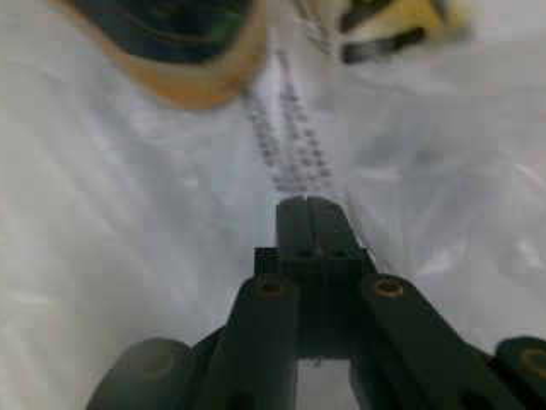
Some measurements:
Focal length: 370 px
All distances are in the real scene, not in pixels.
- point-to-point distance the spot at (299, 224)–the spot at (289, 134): 5.8 centimeters.
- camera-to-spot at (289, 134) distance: 14.3 centimeters.
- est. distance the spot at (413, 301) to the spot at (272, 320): 2.6 centimeters.
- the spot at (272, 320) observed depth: 6.2 centimeters.
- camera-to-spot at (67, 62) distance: 15.9 centimeters.
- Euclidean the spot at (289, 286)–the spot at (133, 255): 10.5 centimeters.
